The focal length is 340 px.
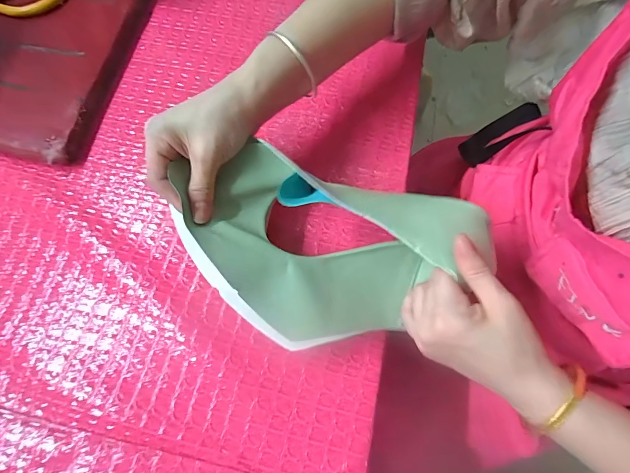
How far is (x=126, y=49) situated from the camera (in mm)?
391

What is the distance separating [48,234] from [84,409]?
0.17 m

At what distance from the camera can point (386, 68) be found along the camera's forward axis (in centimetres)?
36.5

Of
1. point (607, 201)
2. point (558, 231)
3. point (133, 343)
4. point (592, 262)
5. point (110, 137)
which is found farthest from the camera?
point (110, 137)

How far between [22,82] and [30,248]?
18.2cm

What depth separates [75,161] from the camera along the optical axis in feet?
1.14

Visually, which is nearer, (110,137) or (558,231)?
(558,231)

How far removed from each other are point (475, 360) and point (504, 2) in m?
0.26

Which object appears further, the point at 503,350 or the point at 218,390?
the point at 218,390

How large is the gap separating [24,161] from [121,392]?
0.846 feet

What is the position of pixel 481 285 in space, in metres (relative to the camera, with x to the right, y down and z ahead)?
(0.106, 0.031, 0.217)

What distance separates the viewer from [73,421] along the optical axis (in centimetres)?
27.9

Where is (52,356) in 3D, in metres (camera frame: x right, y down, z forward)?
(-0.229, 0.105, 0.296)

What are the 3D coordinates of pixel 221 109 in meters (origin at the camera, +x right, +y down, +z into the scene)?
(-0.067, -0.091, 0.242)

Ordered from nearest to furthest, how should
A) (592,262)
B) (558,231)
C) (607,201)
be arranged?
(607,201)
(592,262)
(558,231)

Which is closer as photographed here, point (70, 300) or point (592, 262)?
point (592, 262)

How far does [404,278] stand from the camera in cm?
27.4

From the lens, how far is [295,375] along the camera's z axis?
0.932 ft

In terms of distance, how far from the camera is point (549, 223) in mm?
303

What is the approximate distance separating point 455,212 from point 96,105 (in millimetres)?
376

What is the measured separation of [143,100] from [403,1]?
0.916 ft

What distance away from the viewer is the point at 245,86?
0.24m

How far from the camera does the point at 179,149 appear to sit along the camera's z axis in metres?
0.25
